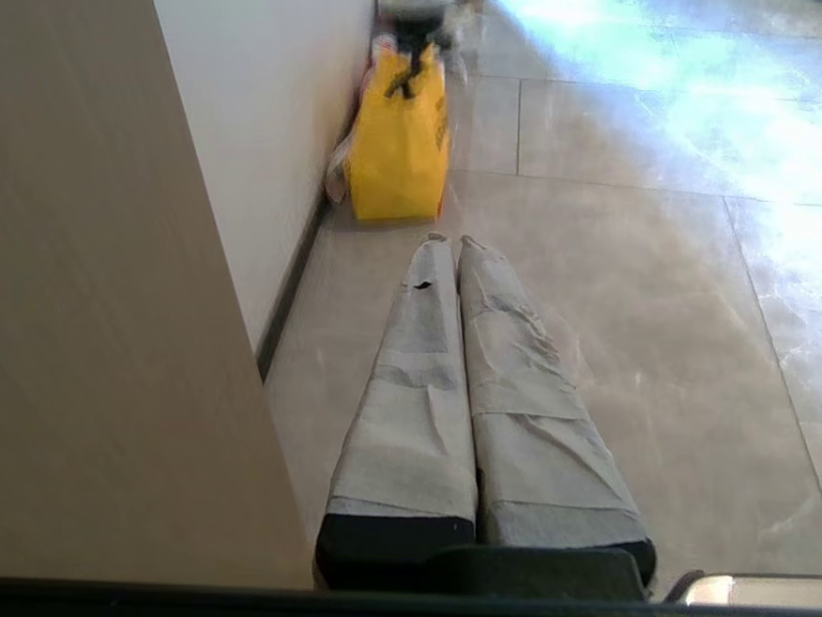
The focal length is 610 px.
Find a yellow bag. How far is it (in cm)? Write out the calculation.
Position in the image: (398, 155)
Opposite edges: (397, 53), (397, 218)
Size in pixels = 218 - 53 = 165 px
Real size ≈ 30.3 cm
Distance = focal length · real size / size in pixels = 610 · 30.3 / 165 = 112.0 cm
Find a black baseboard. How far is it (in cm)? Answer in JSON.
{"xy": [272, 333], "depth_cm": 94.1}
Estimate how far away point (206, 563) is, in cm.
31.2
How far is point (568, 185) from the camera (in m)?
1.237
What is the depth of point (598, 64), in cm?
159.5
